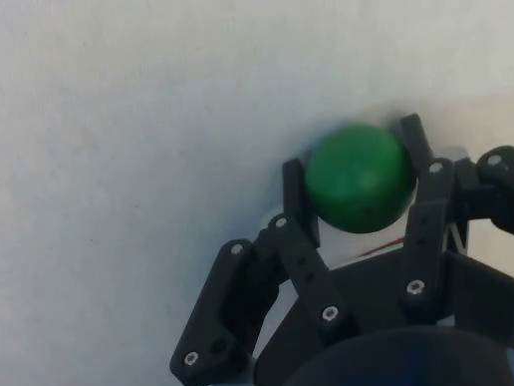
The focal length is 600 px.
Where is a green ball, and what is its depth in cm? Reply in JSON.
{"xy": [360, 177], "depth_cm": 23.3}
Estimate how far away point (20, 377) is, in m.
0.338
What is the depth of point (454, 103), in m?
0.253
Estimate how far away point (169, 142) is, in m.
0.255
